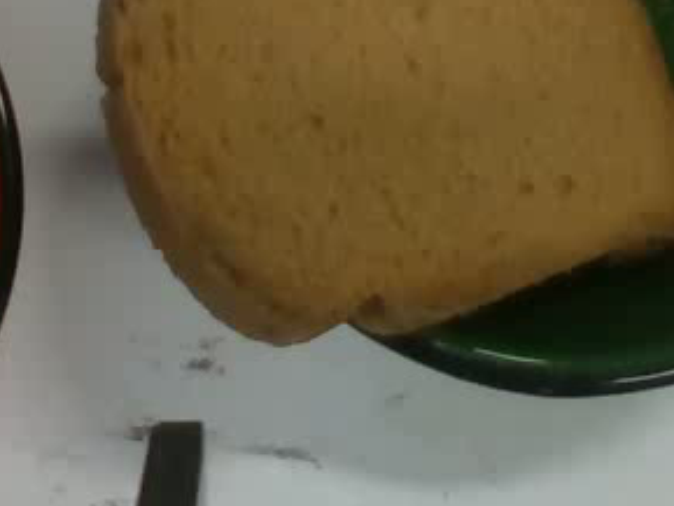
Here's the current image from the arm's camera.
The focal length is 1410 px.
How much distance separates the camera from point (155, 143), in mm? 256 mm
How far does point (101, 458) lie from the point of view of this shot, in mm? 349 mm
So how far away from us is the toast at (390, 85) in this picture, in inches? 10.6 in
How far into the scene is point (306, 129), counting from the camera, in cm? 26.5 cm
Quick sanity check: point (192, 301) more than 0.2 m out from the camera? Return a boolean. true
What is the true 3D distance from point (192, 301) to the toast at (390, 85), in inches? 4.0 in
